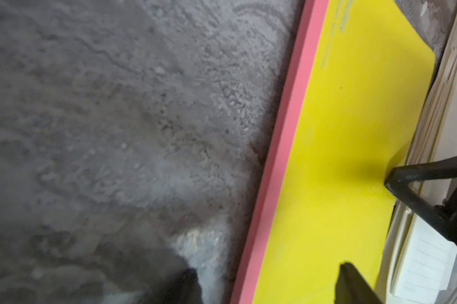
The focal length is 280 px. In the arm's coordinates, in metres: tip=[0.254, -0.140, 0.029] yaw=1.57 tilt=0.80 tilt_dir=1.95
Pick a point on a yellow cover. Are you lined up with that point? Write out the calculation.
Yellow cover: pixel (343, 104)
Going straight down, the gripper lands at: (238, 252)
Offset right in the image ≈ 0.063 m
Offset up in the image ≈ 0.046 m
Image right, in the arm's axes = (cos(yaw), sin(yaw)) = (cos(1.57), sin(1.57)) = (0.001, 1.000)
Image up, in the arm's axes = (-sin(yaw), cos(yaw)) = (-1.000, 0.001)
Move = offset right * image right + offset up * image up = 0.063 * (0.001, 1.000) + 0.046 * (-1.000, 0.001) = (-0.046, 0.063) m
Target = tip + move = (0.254, -0.140) + (-0.046, 0.063) = (0.208, -0.077) m
Distance to move = sqrt((-0.046)^2 + 0.063^2) = 0.078 m
Lined up (within 0.02 m)? 0.078 >= 0.02, so no
